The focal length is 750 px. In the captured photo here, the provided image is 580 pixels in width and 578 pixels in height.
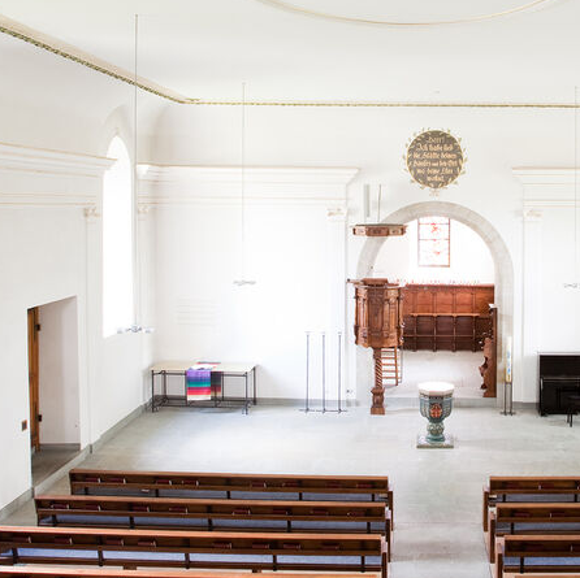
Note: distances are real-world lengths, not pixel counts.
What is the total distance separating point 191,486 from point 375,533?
2.14m

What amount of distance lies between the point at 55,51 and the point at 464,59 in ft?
15.2

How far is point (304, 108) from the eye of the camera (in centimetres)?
1312

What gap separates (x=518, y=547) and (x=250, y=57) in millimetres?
5883

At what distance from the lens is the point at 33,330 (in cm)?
1076

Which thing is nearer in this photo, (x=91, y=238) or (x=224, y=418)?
(x=91, y=238)

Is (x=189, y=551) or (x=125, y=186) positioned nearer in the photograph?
(x=189, y=551)

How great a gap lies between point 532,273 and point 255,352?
17.1ft

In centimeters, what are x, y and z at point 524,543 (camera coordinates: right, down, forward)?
(206, 221, 680)

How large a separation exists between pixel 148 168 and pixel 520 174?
6611mm

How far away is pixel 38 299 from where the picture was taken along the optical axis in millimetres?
9496

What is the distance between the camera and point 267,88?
36.3ft

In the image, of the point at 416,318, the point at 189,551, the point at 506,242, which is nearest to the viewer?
the point at 189,551

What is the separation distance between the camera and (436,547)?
8.23 meters

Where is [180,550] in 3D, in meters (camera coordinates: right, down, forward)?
(-0.94, 2.23, 6.75)

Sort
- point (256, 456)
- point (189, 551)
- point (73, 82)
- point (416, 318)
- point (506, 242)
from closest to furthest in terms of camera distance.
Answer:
1. point (189, 551)
2. point (73, 82)
3. point (256, 456)
4. point (506, 242)
5. point (416, 318)

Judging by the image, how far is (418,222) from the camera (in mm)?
19209

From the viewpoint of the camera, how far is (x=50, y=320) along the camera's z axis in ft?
35.3

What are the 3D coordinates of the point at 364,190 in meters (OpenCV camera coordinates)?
(1.30, -1.73, 12.87)

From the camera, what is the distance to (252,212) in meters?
13.6

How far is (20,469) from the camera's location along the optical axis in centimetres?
942

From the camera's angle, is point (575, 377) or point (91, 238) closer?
point (91, 238)

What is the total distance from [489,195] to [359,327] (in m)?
3.38
